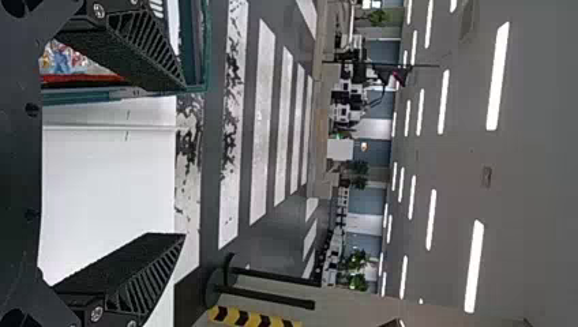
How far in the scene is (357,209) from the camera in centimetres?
1485.2

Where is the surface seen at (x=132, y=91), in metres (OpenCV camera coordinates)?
(-0.167, -0.075, 0.314)

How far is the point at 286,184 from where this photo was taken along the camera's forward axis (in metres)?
4.811

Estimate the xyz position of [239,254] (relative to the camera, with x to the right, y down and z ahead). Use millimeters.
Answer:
(-517, 956, 3062)

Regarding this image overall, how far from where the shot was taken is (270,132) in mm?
3780

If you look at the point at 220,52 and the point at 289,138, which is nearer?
the point at 220,52

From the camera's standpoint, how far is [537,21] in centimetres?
285.0

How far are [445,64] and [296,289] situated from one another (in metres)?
5.479

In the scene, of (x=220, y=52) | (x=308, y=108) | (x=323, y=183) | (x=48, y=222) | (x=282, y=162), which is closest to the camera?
(x=48, y=222)

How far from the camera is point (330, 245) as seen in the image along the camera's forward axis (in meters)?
11.250

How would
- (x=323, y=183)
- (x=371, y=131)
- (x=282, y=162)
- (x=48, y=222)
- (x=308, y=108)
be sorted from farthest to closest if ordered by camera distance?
(x=371, y=131), (x=323, y=183), (x=308, y=108), (x=282, y=162), (x=48, y=222)

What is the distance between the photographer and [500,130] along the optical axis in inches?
133.61

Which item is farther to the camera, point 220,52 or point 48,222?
point 220,52

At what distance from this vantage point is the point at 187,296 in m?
2.156

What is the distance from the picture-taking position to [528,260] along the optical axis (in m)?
2.641

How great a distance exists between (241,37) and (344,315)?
104.50 inches

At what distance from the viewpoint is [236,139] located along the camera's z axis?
9.116 ft

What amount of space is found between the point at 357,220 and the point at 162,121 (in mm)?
15045

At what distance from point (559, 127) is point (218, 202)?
2881mm

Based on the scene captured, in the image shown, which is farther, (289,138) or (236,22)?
(289,138)

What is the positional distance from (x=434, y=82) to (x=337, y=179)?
3625 mm

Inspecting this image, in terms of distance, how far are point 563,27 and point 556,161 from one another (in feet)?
3.731

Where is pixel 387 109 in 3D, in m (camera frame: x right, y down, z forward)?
(4.648, -2.476, 13.912)
